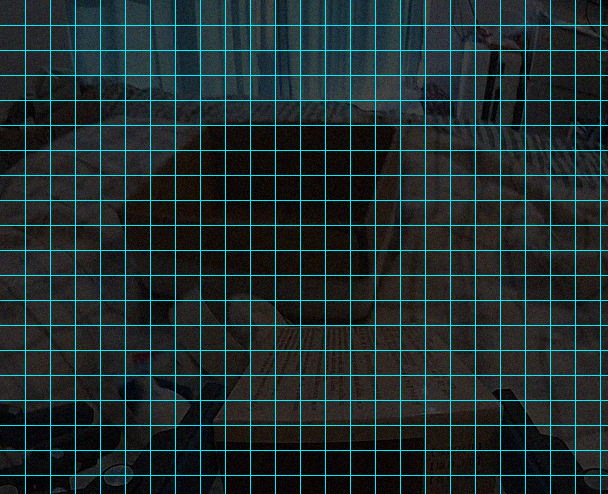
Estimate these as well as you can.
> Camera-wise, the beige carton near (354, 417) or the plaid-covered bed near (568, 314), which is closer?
The beige carton.
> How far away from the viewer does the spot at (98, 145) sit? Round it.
The depth is 24 inches.
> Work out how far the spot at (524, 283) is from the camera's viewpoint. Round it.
Its depth is about 14 inches.
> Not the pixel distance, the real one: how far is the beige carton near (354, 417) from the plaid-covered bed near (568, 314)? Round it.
Looks like 12 inches.
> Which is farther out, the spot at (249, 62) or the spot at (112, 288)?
The spot at (249, 62) is further away.
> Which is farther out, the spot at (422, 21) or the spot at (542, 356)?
The spot at (422, 21) is deeper.
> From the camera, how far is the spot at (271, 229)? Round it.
That's 12 inches.
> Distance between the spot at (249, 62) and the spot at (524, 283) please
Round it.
Close to 88 inches.
